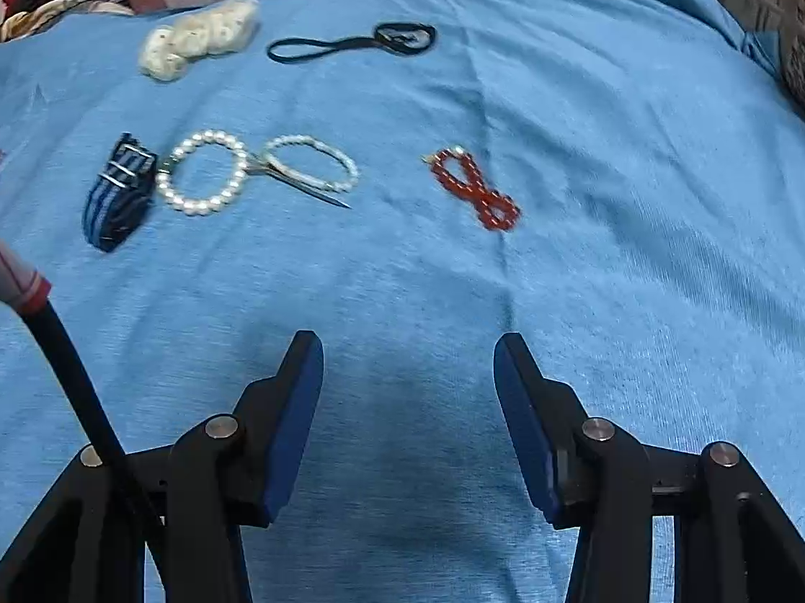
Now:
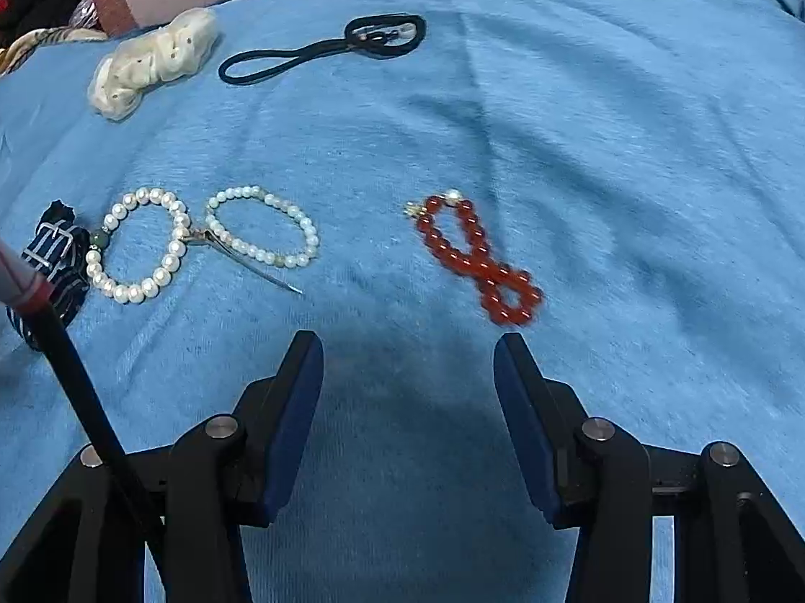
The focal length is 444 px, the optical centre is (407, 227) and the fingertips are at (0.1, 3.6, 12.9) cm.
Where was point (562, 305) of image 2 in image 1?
[533, 219]
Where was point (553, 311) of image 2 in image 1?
[527, 223]
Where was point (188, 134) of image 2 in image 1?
[244, 95]
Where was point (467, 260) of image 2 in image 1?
[469, 188]
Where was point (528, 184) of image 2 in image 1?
[511, 145]
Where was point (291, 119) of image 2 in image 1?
[332, 93]
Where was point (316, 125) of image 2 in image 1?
[353, 98]
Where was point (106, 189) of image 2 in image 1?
[165, 132]
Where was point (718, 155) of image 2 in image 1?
[648, 138]
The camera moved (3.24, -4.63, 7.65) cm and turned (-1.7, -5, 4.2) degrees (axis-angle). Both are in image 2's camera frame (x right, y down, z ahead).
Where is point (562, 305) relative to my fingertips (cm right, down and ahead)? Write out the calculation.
Match in image 1: (533, 219)
Lens distortion: small
With the camera's turn undone = (533, 219) rotated by (1.7, 5, -4.2) degrees = (575, 194)
Shift in y = 194 - 305 = -111 px
Pixels from centre = 194 - 227 = -33 px
Depth = (focal length · move down - pixels from centre · move ahead) / shift = (444 · (-4.63) - (-33) · 7.65) / (-111) = (-2055.72 - (-252.45)) / (-111) = -1803.27 / (-111) = 16.2 cm
Right of the camera ≈ 6.0 cm
Down from the camera ≈ 3.1 cm
From the fingertips = (right, down, depth) - fingertips = (6.0, 3.1, 16.2) - (0.1, 3.6, 12.9) = (5.9, -0.5, 3.3) cm
If I closed now, would that point be between the fingertips? no
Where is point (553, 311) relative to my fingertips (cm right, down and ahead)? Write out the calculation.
Match in image 1: (527, 223)
Lens distortion: small
With the camera's turn undone = (527, 223) rotated by (1.7, 5, -4.2) degrees = (569, 199)
Shift in y = 199 - 311 = -112 px
Pixels from centre = 199 - 227 = -28 px
Depth = (focal length · move down - pixels from centre · move ahead) / shift = (444 · (-4.63) - (-28) · 7.65) / (-112) = (-2055.72 - (-214.2)) / (-112) = -1841.52 / (-112) = 16.4 cm
Right of the camera ≈ 5.7 cm
Down from the camera ≈ 3.3 cm
From the fingertips = (right, down, depth) - fingertips = (5.7, 3.3, 16.4) - (0.1, 3.6, 12.9) = (5.6, -0.3, 3.5) cm
If I closed now, would that point be between the fingertips? no
